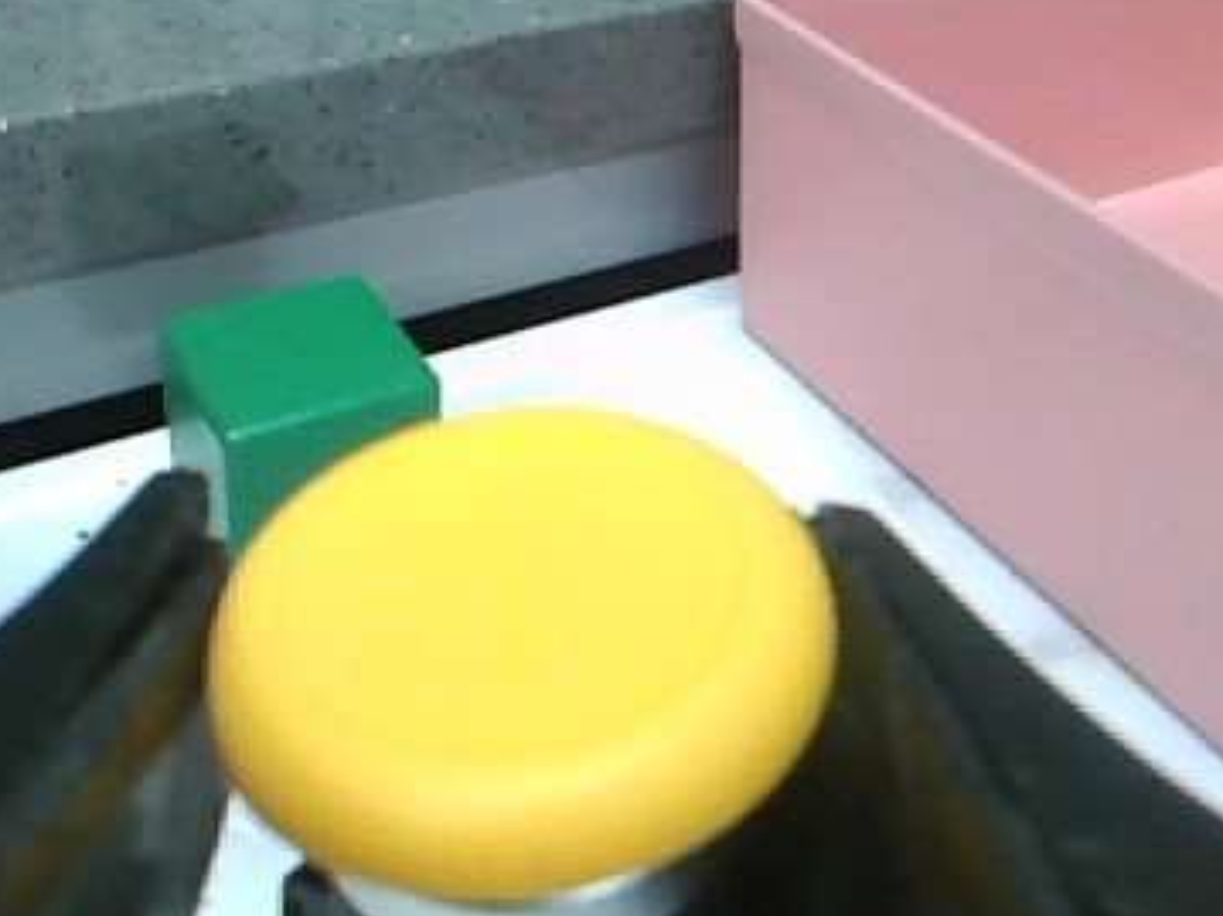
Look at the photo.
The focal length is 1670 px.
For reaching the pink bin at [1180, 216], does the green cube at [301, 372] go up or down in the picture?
Up.

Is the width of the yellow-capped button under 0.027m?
No.

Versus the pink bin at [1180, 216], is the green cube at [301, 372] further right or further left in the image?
Left.

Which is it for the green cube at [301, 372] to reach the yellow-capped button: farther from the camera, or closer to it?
Closer.

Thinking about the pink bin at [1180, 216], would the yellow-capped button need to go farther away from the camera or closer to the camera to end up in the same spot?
Farther.

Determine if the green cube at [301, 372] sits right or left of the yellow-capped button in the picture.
Left.

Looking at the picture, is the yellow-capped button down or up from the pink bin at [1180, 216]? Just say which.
Down.

